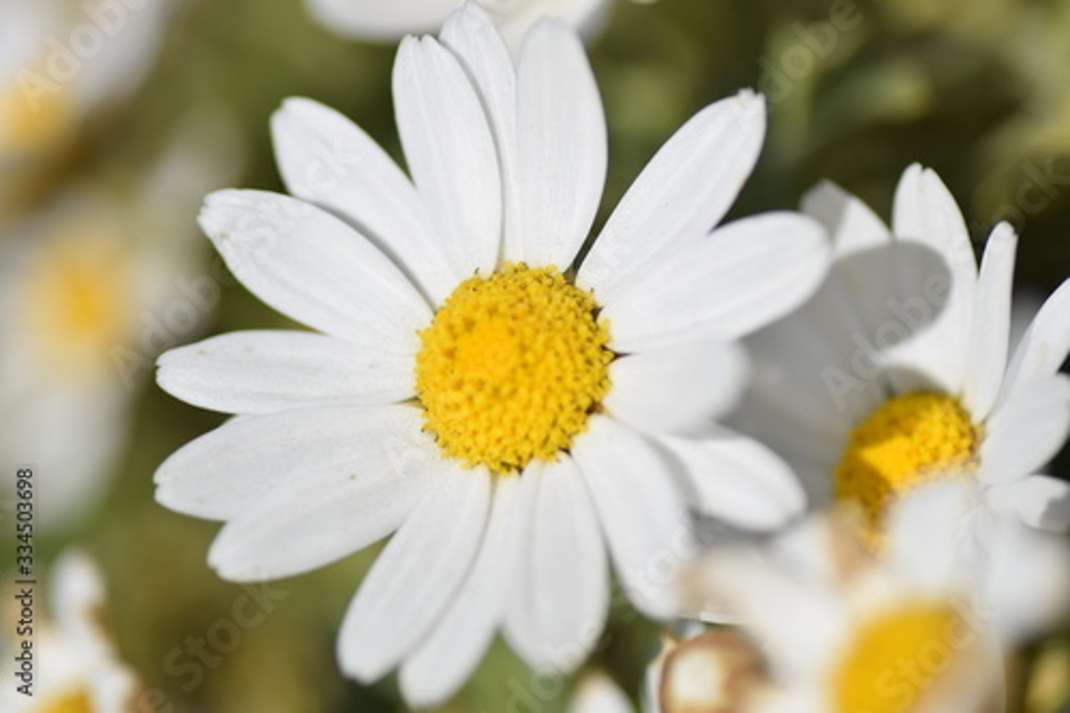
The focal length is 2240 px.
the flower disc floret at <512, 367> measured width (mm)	12
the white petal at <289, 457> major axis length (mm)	16
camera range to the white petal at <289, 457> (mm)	136
